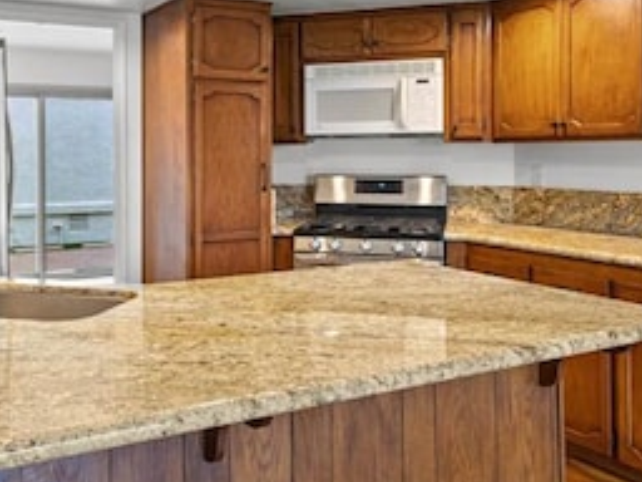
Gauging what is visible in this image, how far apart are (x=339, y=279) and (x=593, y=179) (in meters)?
2.21

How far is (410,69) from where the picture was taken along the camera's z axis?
4008 mm

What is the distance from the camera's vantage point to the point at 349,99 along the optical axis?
4055 millimetres

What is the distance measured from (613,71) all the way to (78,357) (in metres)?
2.82

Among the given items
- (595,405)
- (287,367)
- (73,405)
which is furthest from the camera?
(595,405)

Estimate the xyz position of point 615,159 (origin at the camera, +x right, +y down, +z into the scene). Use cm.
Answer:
(139, -41, 380)

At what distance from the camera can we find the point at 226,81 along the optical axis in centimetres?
369

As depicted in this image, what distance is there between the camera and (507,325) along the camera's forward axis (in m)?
1.61

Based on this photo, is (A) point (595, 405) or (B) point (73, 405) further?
(A) point (595, 405)

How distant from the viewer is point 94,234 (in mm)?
6782

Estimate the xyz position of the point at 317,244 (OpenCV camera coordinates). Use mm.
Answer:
(-35, 7, 4025)

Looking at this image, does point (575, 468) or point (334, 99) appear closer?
point (575, 468)

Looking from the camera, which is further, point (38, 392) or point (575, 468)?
point (575, 468)

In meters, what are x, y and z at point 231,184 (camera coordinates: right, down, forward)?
(-0.45, -0.29, 3.76)

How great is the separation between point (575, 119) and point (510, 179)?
785 millimetres

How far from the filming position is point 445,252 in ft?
12.4

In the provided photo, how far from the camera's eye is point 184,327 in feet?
5.07

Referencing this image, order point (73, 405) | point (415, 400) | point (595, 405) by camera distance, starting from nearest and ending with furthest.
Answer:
point (73, 405) < point (415, 400) < point (595, 405)

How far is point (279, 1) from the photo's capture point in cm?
377

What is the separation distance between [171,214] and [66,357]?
8.24 feet

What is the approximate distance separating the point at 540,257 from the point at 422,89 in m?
1.16

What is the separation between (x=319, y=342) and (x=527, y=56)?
2.77m

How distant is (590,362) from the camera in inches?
127
